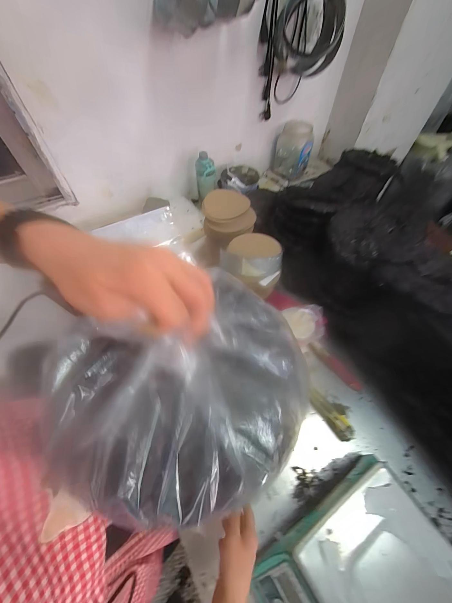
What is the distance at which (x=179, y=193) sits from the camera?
1.01m

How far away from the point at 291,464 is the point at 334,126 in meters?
1.34

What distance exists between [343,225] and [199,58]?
58.4 cm

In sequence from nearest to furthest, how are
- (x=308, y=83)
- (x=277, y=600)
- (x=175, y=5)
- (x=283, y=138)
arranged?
(x=277, y=600) < (x=175, y=5) < (x=308, y=83) < (x=283, y=138)

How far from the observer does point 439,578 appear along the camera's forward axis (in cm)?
38.2

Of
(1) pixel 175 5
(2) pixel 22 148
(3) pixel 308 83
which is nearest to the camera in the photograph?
(1) pixel 175 5

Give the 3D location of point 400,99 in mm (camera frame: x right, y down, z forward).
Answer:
(673, -775, 952)

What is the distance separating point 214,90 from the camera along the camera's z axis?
766 mm

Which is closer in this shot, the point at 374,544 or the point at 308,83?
the point at 374,544

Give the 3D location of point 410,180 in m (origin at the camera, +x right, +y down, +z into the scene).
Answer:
(0.955, -0.625, 1.284)

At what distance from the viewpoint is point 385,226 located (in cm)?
63.2

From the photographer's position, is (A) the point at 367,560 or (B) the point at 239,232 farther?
(B) the point at 239,232

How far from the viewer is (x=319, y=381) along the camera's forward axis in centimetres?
64.8

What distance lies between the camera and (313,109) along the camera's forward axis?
961 millimetres

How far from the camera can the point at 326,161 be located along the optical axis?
1212mm

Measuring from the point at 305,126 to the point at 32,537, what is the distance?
1.23m

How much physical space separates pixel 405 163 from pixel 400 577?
5.179 ft

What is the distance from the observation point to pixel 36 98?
0.63 metres

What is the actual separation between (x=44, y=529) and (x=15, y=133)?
904 mm

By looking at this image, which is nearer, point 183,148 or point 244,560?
point 244,560

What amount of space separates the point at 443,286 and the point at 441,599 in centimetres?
50.1

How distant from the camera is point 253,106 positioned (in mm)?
886

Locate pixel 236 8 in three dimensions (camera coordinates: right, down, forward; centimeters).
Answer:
(2.2, -64.4, 54.5)
